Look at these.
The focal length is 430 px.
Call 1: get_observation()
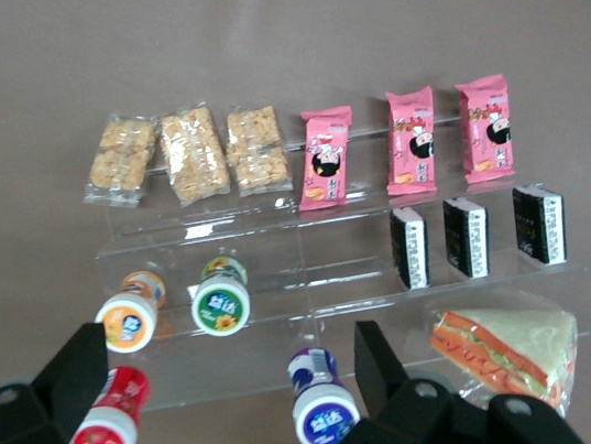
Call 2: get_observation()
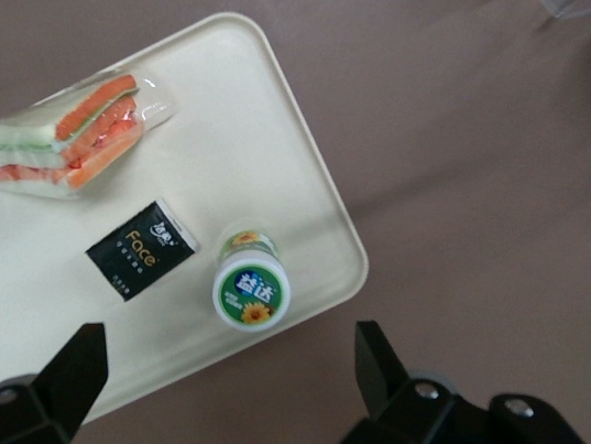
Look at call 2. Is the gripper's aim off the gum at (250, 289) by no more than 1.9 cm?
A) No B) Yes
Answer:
A)
